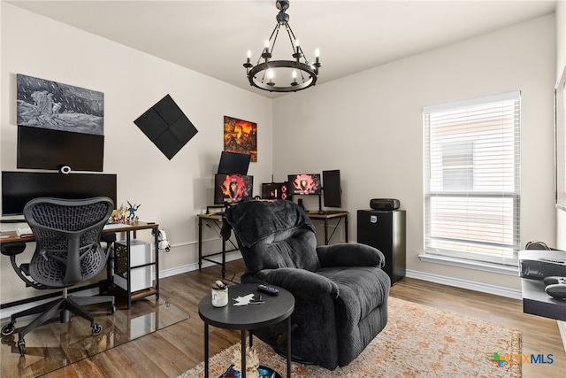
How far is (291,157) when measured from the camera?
4965mm

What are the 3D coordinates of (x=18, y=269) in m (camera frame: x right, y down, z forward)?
(-2.01, 0.61, 2.16)

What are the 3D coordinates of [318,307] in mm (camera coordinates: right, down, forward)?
(217, 719, 1729)

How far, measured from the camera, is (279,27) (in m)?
2.93

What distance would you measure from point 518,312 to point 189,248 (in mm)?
3767

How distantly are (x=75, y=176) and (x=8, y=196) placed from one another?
0.52 meters

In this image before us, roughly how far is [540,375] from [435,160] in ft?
7.58

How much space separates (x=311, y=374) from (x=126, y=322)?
66.4 inches

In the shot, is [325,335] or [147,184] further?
[147,184]

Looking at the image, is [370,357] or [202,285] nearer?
[370,357]

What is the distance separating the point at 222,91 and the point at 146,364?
369 centimetres

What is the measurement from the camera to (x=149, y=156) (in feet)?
11.7

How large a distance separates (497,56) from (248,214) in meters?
3.13

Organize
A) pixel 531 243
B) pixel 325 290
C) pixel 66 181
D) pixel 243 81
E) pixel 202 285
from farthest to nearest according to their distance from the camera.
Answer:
pixel 243 81 → pixel 202 285 → pixel 66 181 → pixel 531 243 → pixel 325 290

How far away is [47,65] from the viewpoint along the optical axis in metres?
2.79

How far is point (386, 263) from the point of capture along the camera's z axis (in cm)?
340

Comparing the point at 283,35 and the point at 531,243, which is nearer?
the point at 531,243

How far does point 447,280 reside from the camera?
11.0 feet

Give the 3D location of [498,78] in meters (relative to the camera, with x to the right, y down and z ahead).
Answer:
(2.29, -1.17, 3.03)

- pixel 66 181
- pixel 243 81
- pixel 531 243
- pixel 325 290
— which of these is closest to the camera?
pixel 325 290

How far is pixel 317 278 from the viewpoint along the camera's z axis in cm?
174

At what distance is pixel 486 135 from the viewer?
3119mm

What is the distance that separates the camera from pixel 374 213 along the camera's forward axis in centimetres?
351
